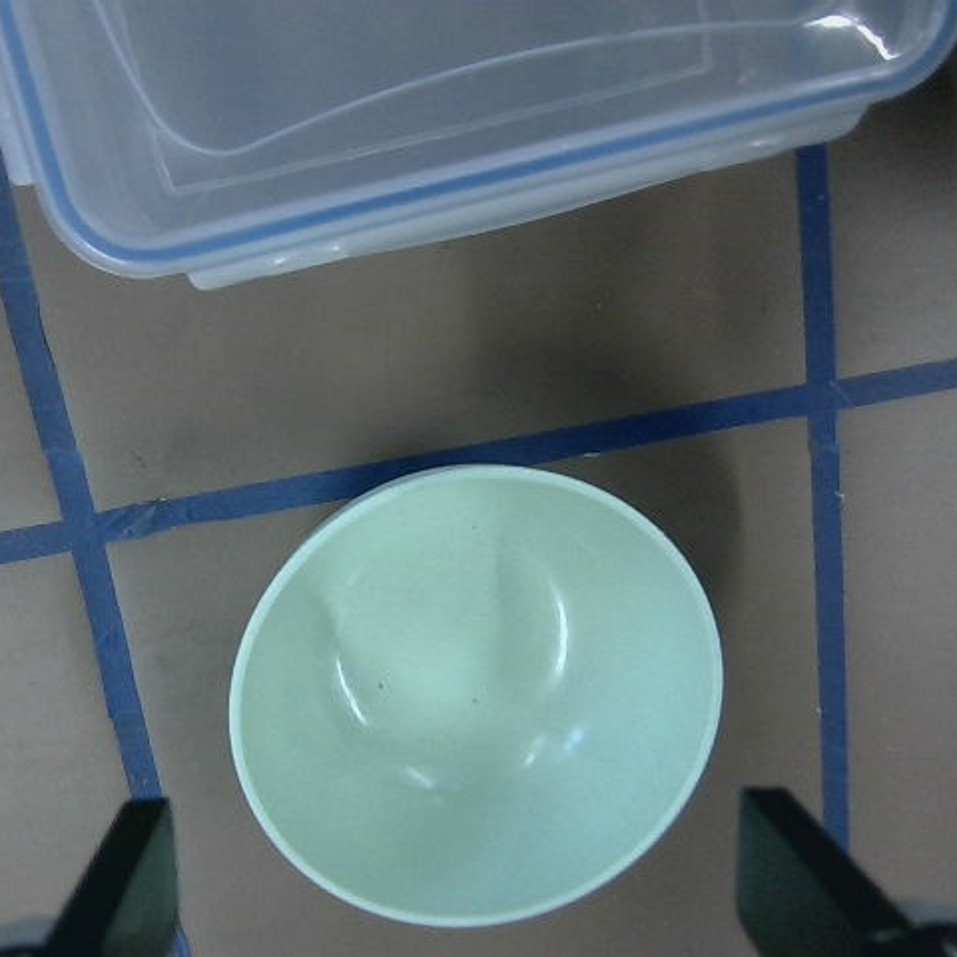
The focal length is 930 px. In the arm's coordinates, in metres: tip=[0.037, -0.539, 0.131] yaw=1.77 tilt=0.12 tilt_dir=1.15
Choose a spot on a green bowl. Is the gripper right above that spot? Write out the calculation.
Green bowl: pixel (477, 686)
Going straight down, the gripper lands at: (377, 583)
Offset right in the image: about 0.033 m
Offset up in the image: about -0.038 m
Image right, in the arm's axes = (cos(yaw), sin(yaw)) = (cos(1.77), sin(1.77)) = (-0.198, 0.980)
Image up, in the arm's axes = (-sin(yaw), cos(yaw)) = (-0.980, -0.198)
Move = offset right * image right + offset up * image up = 0.033 * (-0.198, 0.980) + (-0.038) * (-0.980, -0.198) = (0.031, 0.040) m
New position = tip + move = (0.037, -0.539) + (0.031, 0.040) = (0.068, -0.499) m
Distance to move = sqrt(0.031^2 + 0.040^2) = 0.051 m
Lined up (within 0.02 m)? 0.051 >= 0.02, so no
